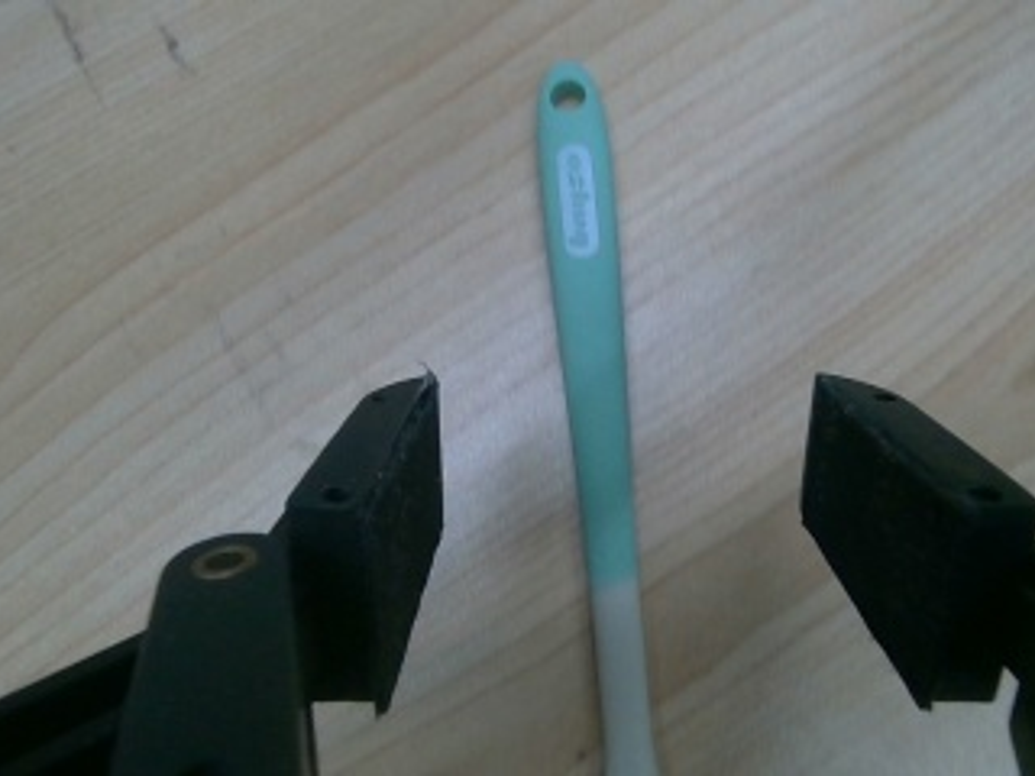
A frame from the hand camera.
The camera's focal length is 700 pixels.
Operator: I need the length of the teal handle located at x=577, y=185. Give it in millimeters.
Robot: 111 millimeters
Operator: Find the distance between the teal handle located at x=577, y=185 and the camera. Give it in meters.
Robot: 0.147 meters
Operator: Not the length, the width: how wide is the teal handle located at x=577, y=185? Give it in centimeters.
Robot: 1.3 centimeters
